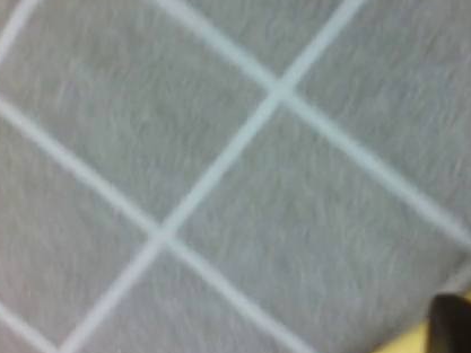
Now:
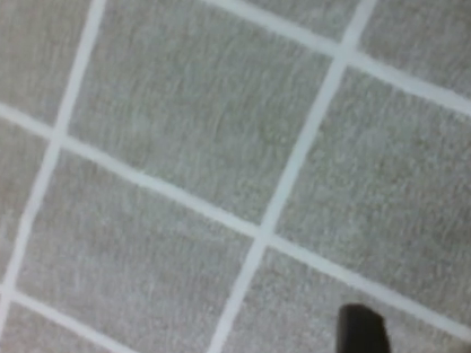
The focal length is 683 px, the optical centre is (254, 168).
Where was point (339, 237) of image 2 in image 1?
[362, 110]
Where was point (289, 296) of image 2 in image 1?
[289, 162]
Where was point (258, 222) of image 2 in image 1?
[278, 74]
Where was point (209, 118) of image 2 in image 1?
out of view
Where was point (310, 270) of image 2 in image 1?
[319, 139]
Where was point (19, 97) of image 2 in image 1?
out of view
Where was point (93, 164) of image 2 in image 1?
out of view
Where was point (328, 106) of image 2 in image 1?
out of view
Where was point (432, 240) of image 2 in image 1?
[460, 134]
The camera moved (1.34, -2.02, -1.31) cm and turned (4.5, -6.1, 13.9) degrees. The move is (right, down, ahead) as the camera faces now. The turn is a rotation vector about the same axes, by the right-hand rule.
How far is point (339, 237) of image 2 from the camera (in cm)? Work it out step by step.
In image 1: (362, 110)
Lens distortion: small
With the camera's turn undone = (362, 110) rotated by (-4.5, 6.1, -13.9) degrees = (426, 129)
Shift in y = 129 - 237 = -108 px
Pixels from centre = 129 - 168 = -39 px
Depth = (focal length * move down - pixels from centre * move ahead) / shift = (683 * (-2.02) - (-39) * (-1.31)) / (-108) = (-1379.66 - 51.09) / (-108) = -1430.75 / (-108) = 13.2 cm
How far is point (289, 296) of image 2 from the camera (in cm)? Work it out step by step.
In image 1: (289, 162)
Lens distortion: small
With the camera's turn undone = (289, 162) rotated by (-4.5, 6.1, -13.9) degrees = (366, 198)
Shift in y = 198 - 296 = -98 px
Pixels from centre = 198 - 168 = 30 px
Depth = (focal length * move down - pixels from centre * move ahead) / shift = (683 * (-2.02) - 30 * (-1.31)) / (-98) = (-1379.66 - (-39.3)) / (-98) = -1340.36 / (-98) = 13.7 cm
